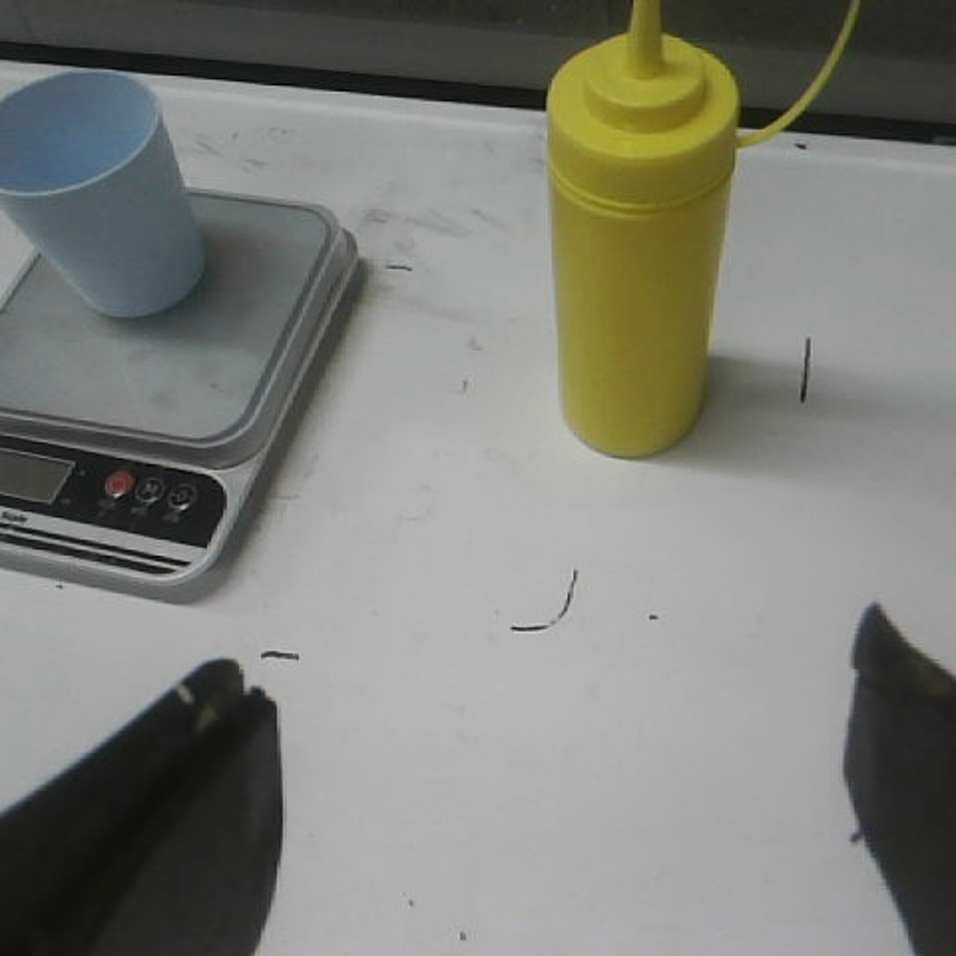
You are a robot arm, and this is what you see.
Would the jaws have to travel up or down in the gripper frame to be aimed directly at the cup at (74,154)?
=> Shift up.
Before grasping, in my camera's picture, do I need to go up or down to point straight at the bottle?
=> Up, as the camera sees it.
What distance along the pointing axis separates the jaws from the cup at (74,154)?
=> 33.8 cm along the approach axis.
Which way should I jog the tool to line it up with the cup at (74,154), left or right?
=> The cup at (74,154)? left.
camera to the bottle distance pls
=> Estimated at 29.4 cm.
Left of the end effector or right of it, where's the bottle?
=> Confirmed: right.
